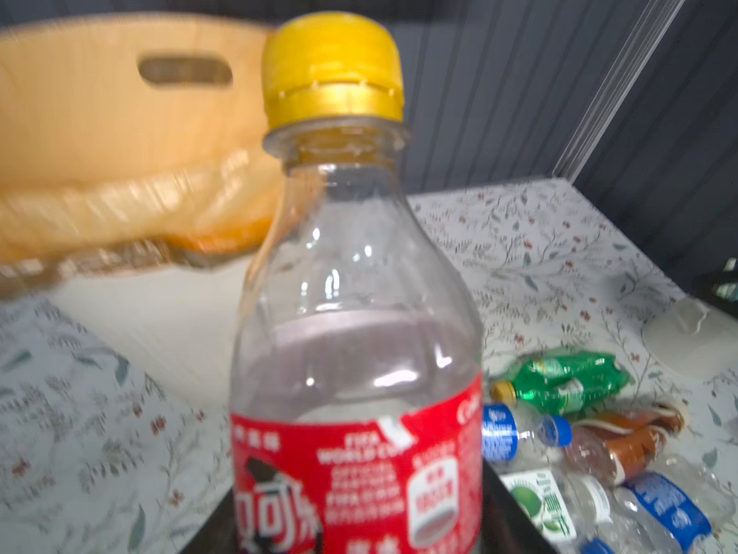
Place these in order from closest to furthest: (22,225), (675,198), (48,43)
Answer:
(22,225) < (48,43) < (675,198)

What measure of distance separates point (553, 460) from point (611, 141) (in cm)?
63.5

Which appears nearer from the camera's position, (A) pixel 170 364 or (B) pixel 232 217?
(B) pixel 232 217

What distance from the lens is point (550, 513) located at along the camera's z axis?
296 millimetres

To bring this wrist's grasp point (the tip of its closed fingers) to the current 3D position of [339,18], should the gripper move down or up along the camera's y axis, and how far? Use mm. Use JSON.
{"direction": "up", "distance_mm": 101}

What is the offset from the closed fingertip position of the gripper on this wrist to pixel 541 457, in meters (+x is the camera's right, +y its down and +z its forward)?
(0.191, 0.135, 0.249)

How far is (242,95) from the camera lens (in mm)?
332

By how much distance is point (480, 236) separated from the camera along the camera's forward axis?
23.02 inches

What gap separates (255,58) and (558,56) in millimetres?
546

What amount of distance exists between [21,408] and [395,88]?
522mm

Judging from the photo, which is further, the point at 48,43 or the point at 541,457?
the point at 541,457

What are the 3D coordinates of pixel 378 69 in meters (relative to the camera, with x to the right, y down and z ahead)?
(0.002, -0.042, 0.067)

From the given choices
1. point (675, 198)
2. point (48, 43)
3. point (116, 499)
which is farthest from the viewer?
point (675, 198)

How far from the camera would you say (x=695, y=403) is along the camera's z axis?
419 millimetres

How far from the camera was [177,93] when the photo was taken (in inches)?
12.87

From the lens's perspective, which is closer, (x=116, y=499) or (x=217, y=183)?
(x=217, y=183)

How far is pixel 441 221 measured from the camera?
60.3 centimetres

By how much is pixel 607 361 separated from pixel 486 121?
0.449m

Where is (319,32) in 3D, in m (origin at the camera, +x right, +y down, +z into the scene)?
(-0.010, -0.047, 0.064)

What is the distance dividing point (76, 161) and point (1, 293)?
0.644ft

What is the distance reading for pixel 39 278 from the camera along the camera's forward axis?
162 millimetres

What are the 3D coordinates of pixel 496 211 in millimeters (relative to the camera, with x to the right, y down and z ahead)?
(258, -124, 633)

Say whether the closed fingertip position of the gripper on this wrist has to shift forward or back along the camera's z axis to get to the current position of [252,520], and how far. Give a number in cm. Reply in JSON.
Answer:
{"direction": "back", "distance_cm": 4.2}

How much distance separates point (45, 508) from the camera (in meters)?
0.299

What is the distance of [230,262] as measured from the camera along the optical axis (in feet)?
0.627

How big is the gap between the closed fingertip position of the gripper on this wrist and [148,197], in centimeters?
14.2

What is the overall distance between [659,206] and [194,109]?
0.790 metres
